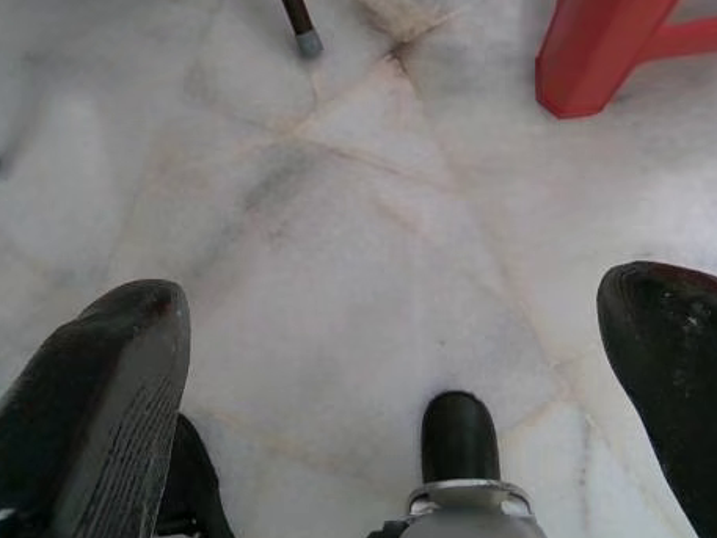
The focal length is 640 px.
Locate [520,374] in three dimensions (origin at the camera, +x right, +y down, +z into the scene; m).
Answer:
(0.153, 0.101, 0.614)

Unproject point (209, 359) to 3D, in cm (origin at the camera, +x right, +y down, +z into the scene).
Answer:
(-15.7, 9.7, 66.6)

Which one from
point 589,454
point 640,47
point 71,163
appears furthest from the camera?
point 71,163

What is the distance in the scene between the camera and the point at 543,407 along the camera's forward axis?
23.86 inches

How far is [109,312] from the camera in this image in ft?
0.271

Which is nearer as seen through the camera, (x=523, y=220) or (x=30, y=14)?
(x=523, y=220)

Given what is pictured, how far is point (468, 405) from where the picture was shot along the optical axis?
0.601 metres

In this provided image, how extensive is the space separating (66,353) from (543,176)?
0.615 metres

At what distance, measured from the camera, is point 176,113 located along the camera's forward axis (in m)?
0.712

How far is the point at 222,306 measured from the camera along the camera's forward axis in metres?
0.672

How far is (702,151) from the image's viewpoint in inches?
24.46

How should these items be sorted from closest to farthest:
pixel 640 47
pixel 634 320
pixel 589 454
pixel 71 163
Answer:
pixel 634 320 < pixel 640 47 < pixel 589 454 < pixel 71 163

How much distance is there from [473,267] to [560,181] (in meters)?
0.121

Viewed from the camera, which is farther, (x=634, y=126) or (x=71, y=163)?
(x=71, y=163)

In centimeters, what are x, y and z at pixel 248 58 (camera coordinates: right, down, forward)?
(-12.2, -23.2, 70.6)

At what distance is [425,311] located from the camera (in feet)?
2.088

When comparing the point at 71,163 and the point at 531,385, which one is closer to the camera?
the point at 531,385

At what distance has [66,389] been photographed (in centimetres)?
6.4

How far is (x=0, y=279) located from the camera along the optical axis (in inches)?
28.37

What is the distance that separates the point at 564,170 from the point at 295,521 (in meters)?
0.436

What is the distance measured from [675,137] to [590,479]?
335mm

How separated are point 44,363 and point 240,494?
61.6 cm

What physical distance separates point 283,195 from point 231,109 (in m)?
0.118
